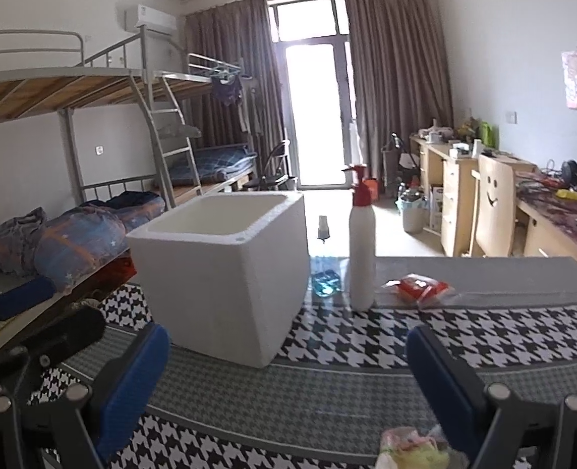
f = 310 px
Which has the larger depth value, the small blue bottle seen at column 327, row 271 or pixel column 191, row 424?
The small blue bottle seen at column 327, row 271, I'd say.

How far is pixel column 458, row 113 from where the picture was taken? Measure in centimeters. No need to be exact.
288 centimeters or so.

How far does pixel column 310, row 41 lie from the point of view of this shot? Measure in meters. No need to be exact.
I'd say 3.37 meters.

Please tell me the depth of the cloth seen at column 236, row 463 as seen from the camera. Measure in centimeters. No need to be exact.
22 centimeters.

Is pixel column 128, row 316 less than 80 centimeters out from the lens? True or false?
true

